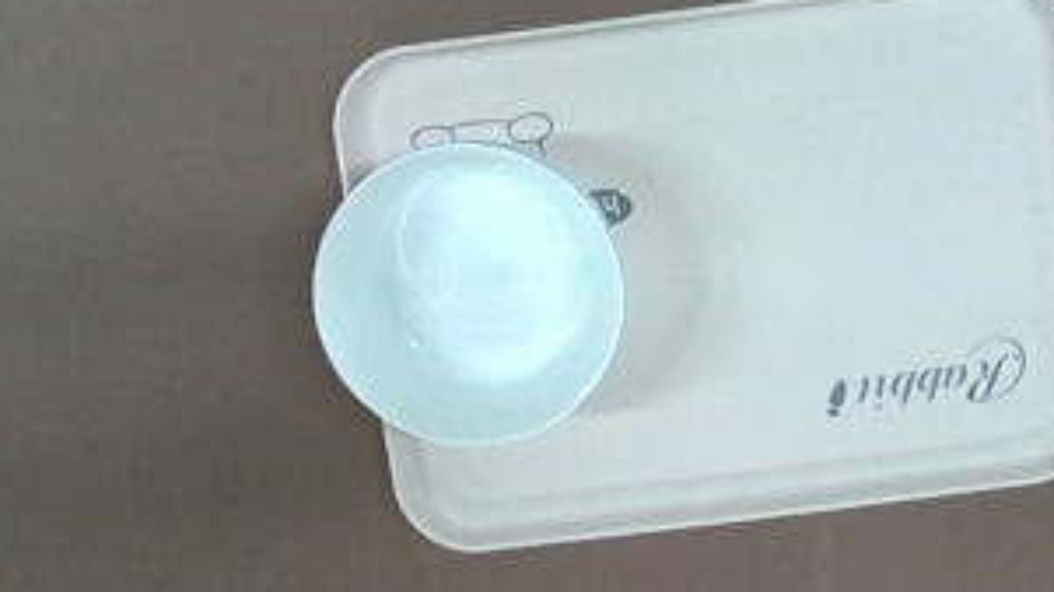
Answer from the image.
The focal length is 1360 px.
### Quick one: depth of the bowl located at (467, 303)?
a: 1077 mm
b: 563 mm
b

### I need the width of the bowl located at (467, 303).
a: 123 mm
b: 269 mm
a

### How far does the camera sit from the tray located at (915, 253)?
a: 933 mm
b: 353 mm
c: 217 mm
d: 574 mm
d

